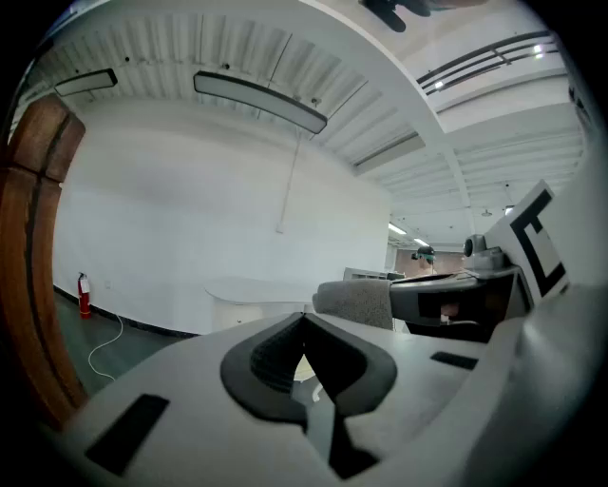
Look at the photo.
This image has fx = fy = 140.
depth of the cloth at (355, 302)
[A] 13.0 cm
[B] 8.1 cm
A
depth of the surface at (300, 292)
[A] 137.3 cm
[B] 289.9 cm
A
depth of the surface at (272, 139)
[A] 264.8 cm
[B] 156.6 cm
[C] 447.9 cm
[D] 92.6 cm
B
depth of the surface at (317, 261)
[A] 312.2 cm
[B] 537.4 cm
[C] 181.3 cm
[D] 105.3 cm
C
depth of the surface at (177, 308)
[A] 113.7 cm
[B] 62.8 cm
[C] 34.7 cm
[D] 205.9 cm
A
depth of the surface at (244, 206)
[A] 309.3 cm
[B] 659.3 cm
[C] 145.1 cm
C
